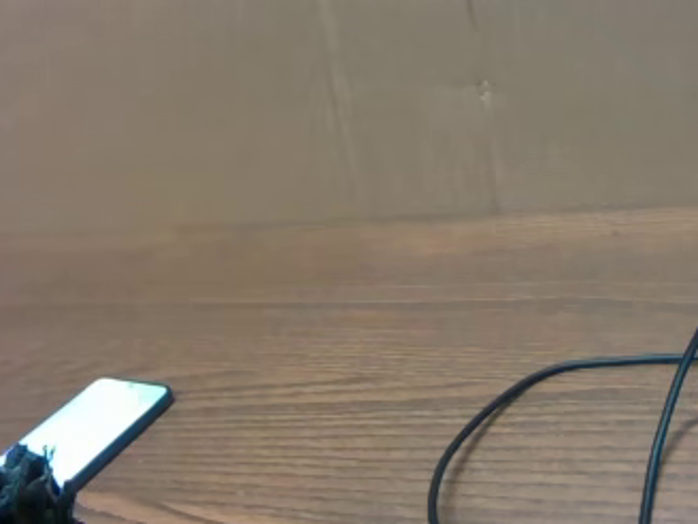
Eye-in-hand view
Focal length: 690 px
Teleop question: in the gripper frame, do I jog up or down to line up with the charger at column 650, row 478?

Down.

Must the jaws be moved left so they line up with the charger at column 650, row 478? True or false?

False.

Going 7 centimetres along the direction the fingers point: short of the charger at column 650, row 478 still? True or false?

True.

